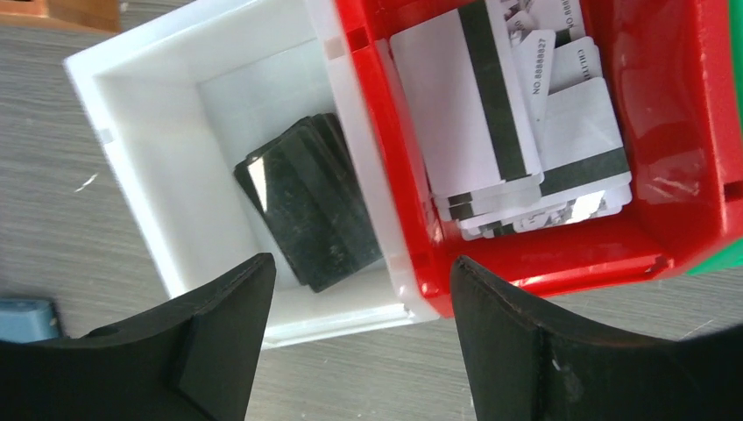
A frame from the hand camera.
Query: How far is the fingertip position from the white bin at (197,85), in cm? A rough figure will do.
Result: 16
